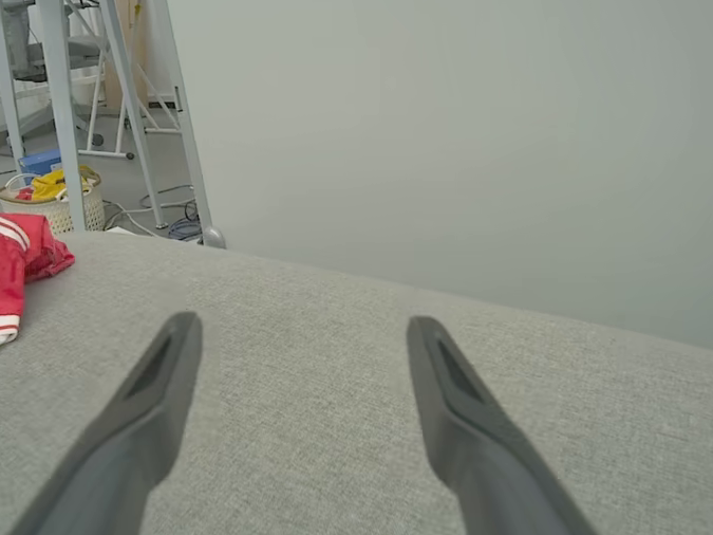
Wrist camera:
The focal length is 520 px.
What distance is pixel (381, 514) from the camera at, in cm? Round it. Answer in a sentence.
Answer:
The distance from the camera to pixel (381, 514) is 19 cm.
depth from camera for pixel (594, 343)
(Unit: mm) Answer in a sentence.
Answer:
From the viewpoint of this photo, pixel (594, 343) is 308 mm away.
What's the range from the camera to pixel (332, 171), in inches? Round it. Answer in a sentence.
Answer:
Seen from the camera, pixel (332, 171) lies at a depth of 25 in.
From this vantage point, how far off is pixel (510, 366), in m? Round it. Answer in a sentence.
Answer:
Pixel (510, 366) has a depth from the camera of 0.28 m.
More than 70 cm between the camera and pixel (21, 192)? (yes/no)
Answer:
yes
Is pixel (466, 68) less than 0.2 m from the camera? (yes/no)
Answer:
no
